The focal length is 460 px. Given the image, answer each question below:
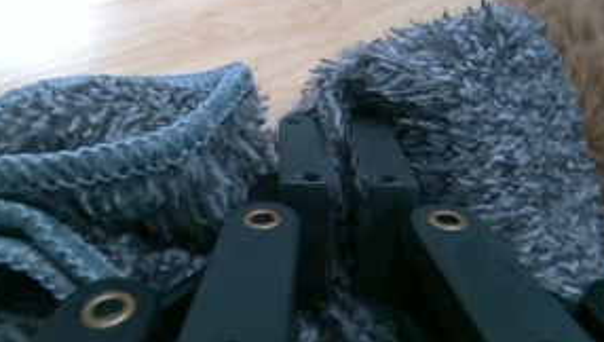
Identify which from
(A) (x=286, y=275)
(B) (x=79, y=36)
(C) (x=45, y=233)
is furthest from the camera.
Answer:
(B) (x=79, y=36)

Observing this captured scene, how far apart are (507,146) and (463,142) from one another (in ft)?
0.037

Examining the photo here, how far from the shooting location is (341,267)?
9.5 centimetres

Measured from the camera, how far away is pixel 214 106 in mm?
102

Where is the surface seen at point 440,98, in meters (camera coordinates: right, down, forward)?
(0.033, -0.017, 0.109)

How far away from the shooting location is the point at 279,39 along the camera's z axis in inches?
12.20

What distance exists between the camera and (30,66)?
236mm

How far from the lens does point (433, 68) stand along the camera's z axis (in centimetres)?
11.5

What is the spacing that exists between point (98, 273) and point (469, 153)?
8.4 cm

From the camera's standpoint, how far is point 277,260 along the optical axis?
0.221 ft

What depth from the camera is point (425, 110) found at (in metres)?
0.108

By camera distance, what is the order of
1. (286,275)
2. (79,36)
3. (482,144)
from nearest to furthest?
(286,275) < (482,144) < (79,36)

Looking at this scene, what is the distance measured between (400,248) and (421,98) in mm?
41

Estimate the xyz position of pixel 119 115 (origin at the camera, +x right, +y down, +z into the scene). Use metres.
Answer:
(-0.040, -0.012, 0.101)

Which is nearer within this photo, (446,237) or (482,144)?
(446,237)

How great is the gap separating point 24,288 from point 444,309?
7.9 cm

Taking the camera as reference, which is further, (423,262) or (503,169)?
(503,169)

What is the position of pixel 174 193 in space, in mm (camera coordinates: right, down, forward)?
(-27, 5, 98)

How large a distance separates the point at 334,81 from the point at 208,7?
8.86 inches

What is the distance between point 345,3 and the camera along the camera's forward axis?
1.182ft

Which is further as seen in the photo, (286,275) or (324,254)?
(324,254)

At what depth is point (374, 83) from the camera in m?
0.109

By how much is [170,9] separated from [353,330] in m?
0.263
